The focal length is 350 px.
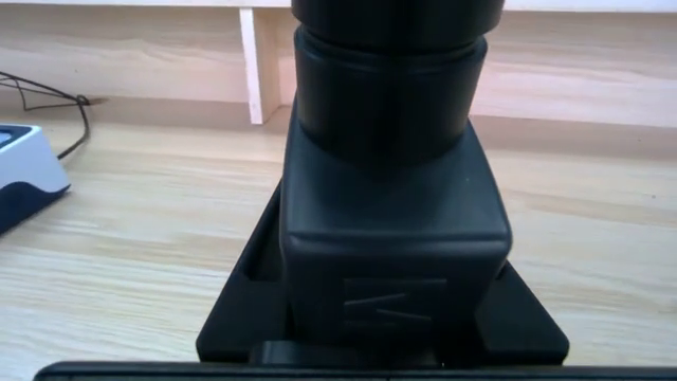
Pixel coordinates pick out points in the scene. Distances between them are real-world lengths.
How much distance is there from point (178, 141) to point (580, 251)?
1.462 feet

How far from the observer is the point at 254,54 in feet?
1.49

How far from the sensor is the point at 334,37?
5.4 centimetres

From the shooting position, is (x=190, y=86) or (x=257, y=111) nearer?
(x=257, y=111)

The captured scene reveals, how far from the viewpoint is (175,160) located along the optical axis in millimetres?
397

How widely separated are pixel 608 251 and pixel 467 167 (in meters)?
0.27

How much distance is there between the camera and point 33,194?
30.5 centimetres

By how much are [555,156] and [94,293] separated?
18.07 inches

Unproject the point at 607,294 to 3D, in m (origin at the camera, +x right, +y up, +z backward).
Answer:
(0.176, -0.066, -0.225)

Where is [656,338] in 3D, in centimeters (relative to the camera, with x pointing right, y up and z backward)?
(18.3, -8.3, -19.9)

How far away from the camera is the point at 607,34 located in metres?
0.43

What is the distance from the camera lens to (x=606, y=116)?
479 millimetres

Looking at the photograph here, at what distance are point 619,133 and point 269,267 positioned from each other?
546mm

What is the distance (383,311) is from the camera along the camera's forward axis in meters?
0.07

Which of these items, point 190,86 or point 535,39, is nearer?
point 535,39

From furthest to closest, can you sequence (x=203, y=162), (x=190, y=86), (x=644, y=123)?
(x=190, y=86) > (x=644, y=123) > (x=203, y=162)

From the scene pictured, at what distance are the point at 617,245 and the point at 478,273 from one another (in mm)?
283

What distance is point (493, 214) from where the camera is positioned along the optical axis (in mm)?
61

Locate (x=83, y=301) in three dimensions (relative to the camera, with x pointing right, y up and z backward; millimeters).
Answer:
(-163, -69, -222)

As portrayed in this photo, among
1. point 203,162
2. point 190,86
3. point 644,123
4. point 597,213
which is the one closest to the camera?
point 597,213

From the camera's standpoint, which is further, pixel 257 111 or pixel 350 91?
pixel 257 111

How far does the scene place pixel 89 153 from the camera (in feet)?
1.36

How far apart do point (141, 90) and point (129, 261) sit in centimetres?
46.9
